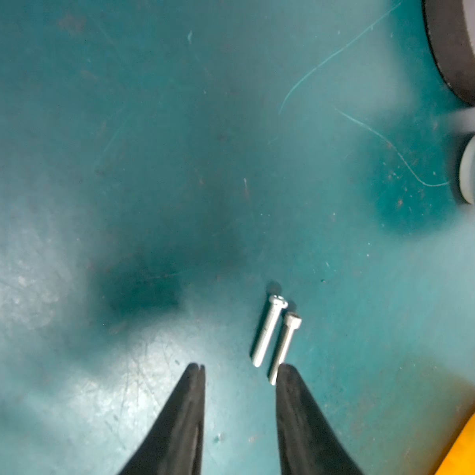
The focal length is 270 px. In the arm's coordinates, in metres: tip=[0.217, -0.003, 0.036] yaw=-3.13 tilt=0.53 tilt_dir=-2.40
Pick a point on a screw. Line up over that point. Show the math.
Screw: pixel (278, 304)
Where the gripper would land: (217, 341)
Offset right in the picture ≈ 0.030 m
Offset up in the picture ≈ 0.014 m
Picture right, in the arm's axes = (cos(yaw), sin(yaw)) = (cos(-3.13), sin(-3.13)) = (-1.000, -0.012)
Picture up, in the arm's axes = (-sin(yaw), cos(yaw)) = (0.012, -1.000)
Move = offset right × picture right + offset up × picture up = 0.030 × (-1.000, -0.012) + 0.014 × (0.012, -1.000) = (-0.030, -0.014) m
New position = tip + move = (0.217, -0.003) + (-0.030, -0.014) = (0.187, -0.017) m
Distance to move = √((-0.030)² + (-0.014)²) = 0.033 m
Lined up before the move (within 0.02 m)? 0.033 ≥ 0.02, so no
